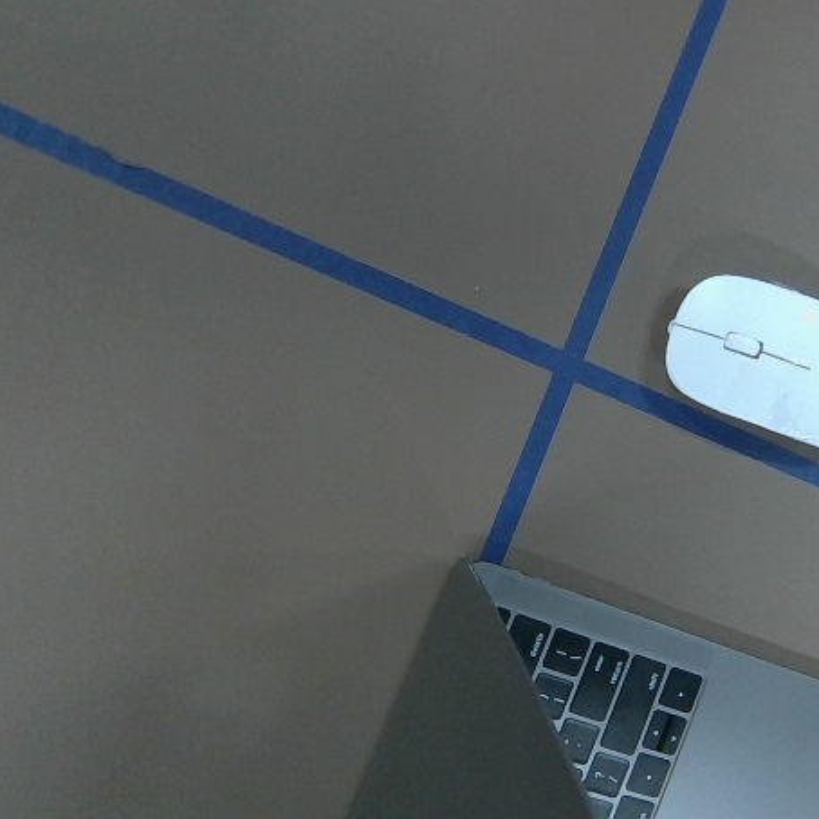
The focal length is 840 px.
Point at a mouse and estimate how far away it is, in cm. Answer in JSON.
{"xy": [767, 354], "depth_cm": 34.7}
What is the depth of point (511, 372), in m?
0.339
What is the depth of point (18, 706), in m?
0.298
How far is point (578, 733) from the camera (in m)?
0.343
